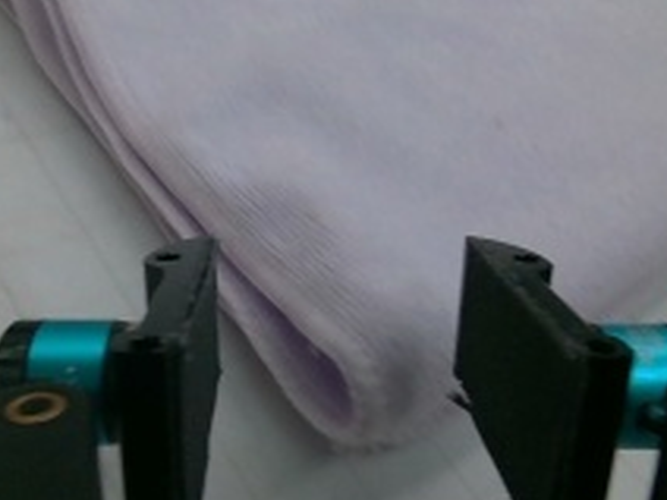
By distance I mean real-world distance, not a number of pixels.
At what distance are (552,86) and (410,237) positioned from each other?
0.111m

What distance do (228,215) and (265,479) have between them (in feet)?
0.161

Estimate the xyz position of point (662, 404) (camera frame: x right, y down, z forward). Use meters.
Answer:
(0.036, 0.017, 0.079)

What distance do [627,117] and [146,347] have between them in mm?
209

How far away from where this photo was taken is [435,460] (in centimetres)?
13.9

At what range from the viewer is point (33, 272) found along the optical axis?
132mm

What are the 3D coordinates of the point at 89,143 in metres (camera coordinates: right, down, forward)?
(-0.059, -0.026, 0.159)

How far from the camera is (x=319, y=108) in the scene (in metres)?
0.176

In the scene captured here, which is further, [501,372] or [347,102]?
[347,102]

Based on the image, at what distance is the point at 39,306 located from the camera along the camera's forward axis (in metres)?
0.128

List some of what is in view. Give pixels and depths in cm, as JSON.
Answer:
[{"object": "towel", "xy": [426, 86], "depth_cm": 20.3}]

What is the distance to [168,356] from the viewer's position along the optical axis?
6.9 cm

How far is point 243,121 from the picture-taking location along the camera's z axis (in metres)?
0.163

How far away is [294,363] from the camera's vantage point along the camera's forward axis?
120 millimetres

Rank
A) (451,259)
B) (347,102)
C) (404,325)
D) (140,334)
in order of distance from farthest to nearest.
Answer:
(347,102) → (451,259) → (404,325) → (140,334)

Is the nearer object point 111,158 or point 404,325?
point 404,325

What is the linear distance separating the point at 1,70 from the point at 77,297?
0.071 metres

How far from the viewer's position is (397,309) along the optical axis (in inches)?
4.67
